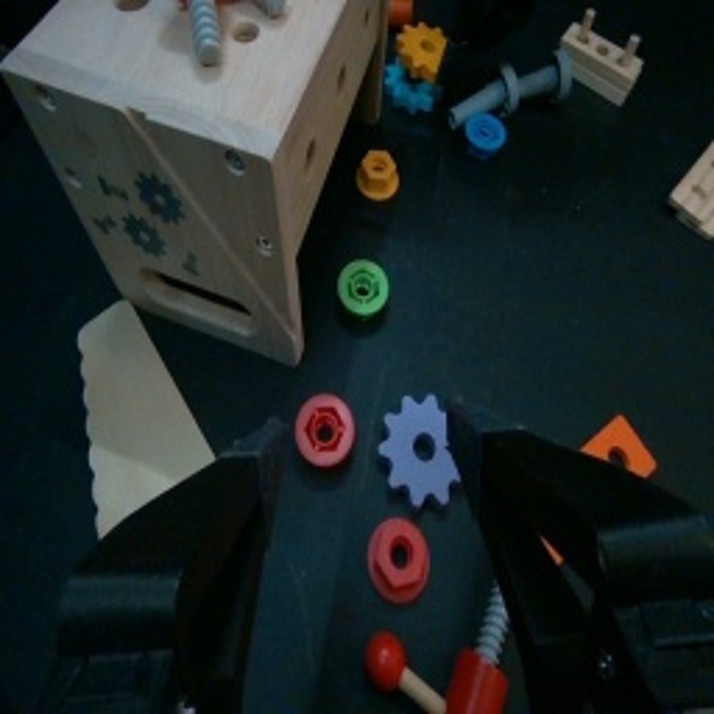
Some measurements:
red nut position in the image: column 324, row 428
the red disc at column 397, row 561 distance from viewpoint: 221 millimetres
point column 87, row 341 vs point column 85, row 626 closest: point column 85, row 626
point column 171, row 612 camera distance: 61 millimetres
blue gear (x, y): column 419, row 450
